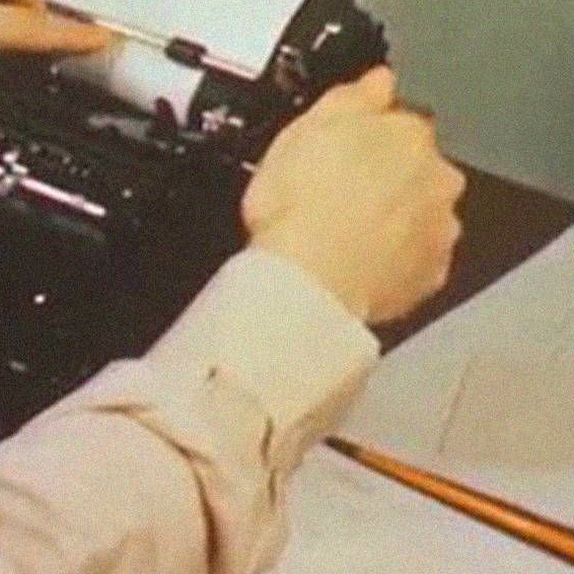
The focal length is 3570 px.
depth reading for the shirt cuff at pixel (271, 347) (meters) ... 1.29
